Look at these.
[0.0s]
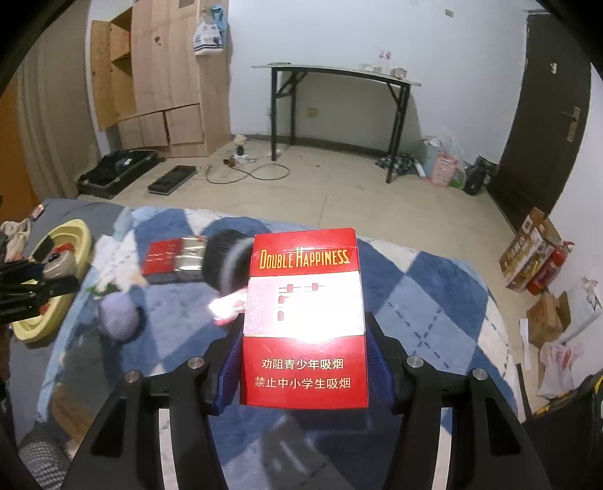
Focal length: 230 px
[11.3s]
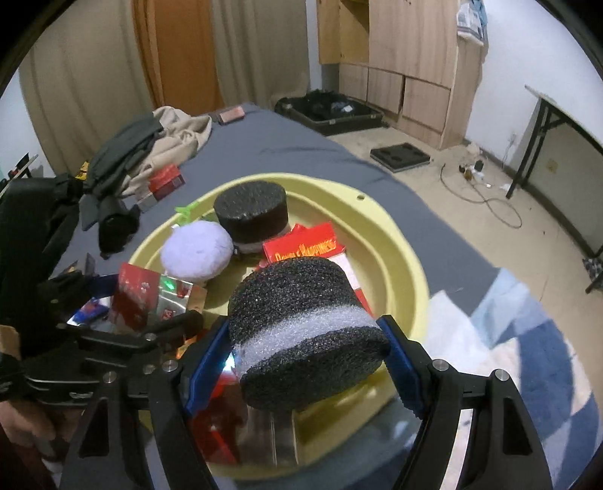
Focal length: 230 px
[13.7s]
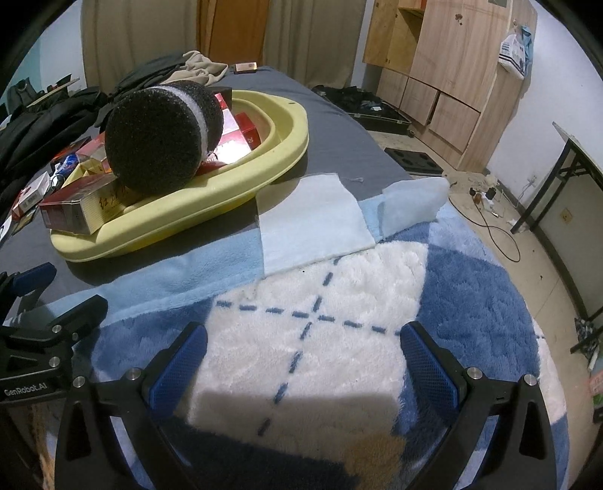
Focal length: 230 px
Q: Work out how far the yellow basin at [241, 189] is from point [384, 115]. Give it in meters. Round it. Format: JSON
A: {"estimate_m": 1.8}
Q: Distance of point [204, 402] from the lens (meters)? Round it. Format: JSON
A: {"estimate_m": 0.1}
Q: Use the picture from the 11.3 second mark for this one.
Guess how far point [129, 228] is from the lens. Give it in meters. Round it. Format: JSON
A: {"estimate_m": 0.2}
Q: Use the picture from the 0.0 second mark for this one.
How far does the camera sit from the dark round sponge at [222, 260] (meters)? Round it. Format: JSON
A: {"estimate_m": 0.2}
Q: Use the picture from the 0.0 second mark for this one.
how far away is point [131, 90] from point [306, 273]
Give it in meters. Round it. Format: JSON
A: {"estimate_m": 2.5}
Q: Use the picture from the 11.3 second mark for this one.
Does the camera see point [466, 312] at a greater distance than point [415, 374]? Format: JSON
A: {"estimate": true}
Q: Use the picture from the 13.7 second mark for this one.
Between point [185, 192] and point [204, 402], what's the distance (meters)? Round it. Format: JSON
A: {"estimate_m": 0.1}
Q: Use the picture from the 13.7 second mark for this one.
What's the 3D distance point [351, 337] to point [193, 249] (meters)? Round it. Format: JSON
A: {"estimate_m": 0.1}
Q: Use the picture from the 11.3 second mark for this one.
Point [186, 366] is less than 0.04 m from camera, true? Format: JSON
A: {"estimate": false}
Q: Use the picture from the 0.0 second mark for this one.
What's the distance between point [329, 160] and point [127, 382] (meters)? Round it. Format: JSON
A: {"estimate_m": 1.9}
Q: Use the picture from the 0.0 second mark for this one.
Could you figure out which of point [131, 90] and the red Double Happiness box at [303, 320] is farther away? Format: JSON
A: {"estimate": "point [131, 90]"}
